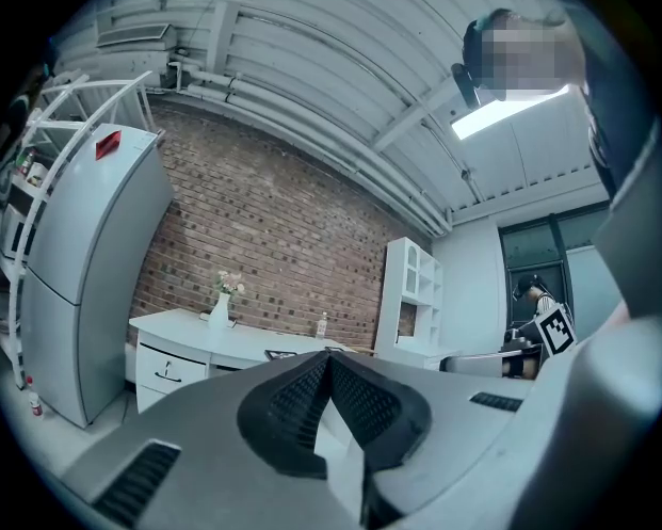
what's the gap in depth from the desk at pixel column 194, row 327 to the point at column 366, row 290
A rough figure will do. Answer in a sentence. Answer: Seen from the camera, the point at column 366, row 290 lies further off than the desk at pixel column 194, row 327 by about 1.1 m.
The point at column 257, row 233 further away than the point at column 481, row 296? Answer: nope
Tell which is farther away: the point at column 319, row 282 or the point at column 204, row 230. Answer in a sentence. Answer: Of the point at column 319, row 282 and the point at column 204, row 230, the one farther from the camera is the point at column 319, row 282.
